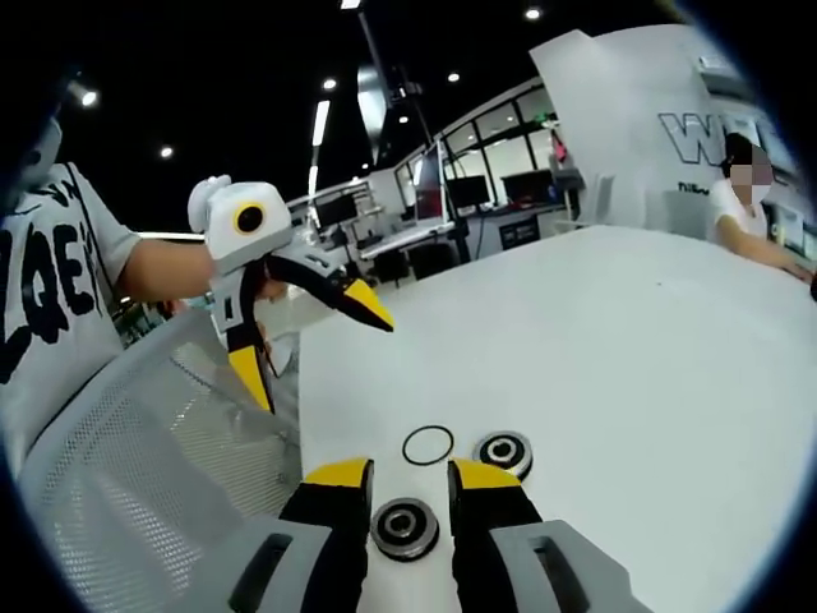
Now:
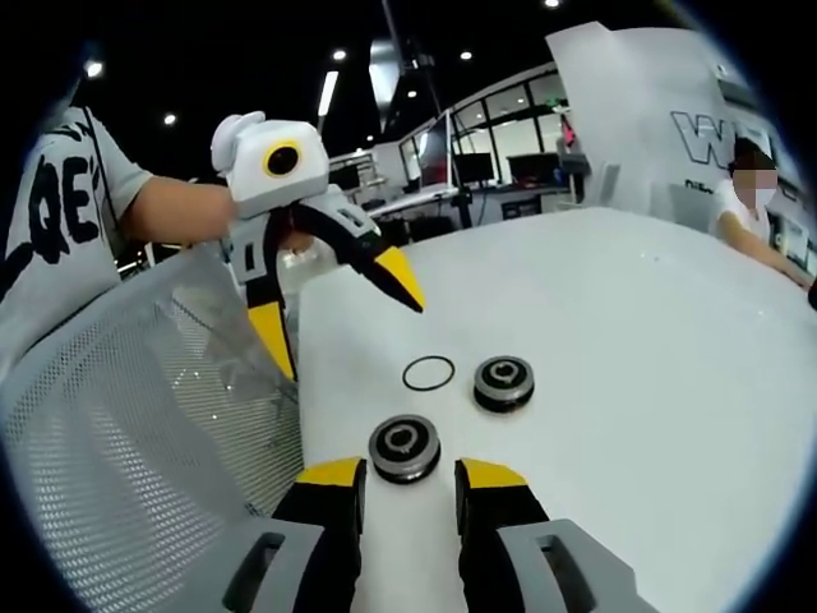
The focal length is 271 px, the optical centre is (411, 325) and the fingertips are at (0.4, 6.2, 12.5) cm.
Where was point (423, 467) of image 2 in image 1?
[423, 548]
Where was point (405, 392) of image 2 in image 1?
[405, 467]
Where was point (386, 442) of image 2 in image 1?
[386, 527]
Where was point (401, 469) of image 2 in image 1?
[403, 551]
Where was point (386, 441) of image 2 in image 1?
[386, 526]
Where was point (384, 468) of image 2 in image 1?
[387, 550]
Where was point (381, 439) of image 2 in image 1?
[381, 524]
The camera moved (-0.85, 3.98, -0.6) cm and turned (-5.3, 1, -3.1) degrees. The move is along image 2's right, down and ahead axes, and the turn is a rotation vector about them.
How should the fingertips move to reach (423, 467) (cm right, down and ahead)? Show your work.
Match in image 1: (423, 548)
Lens distortion: too large to triangulate
Depth by eye ≈ 13.3 cm
Right of the camera ≈ 0.7 cm
Down from the camera ≈ 7.7 cm
From the fingertips = (right, down, depth) - fingertips = (0.7, 7.7, 13.3) - (0.4, 6.2, 12.5) = (0.3, 1.5, 0.8) cm
Would the fingertips close on that exact spot? maybe
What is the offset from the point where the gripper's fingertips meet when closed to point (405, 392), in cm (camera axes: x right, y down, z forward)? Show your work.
Match in image 1: (405, 467)
Lens distortion: too large to triangulate
Depth by eye ≈ 20.6 cm
Right of the camera = (x - centre x) · depth / focal length = (405 - 411) · 20.6 / 271 = -0.5 cm
Down from the camera = (y - centre y) · depth / focal length = (392 - 325) · 20.6 / 271 = 5.1 cm
From the fingertips = (right, down, depth) - fingertips = (-0.5, 5.1, 20.6) - (0.4, 6.2, 12.5) = (-0.9, -1.1, 8.1) cm
Would the fingertips close on that exact spot? no
